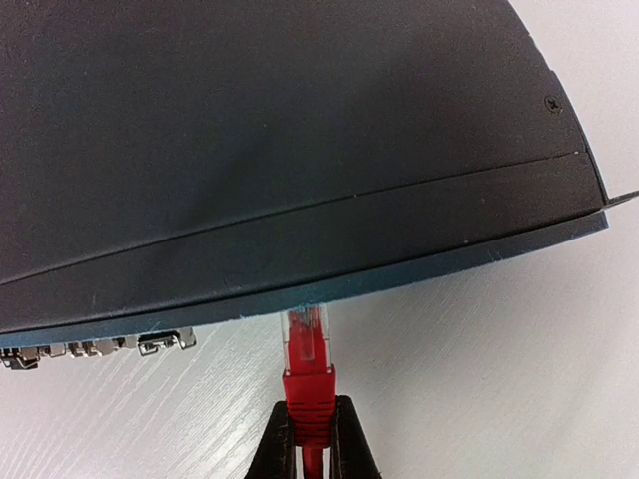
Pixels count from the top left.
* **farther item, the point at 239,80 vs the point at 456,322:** the point at 456,322
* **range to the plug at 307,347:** 8.2cm
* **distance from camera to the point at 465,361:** 10.4cm
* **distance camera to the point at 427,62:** 7.7cm
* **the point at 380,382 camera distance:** 10.6cm
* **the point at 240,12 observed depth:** 8.6cm
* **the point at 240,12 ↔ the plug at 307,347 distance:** 9.7cm
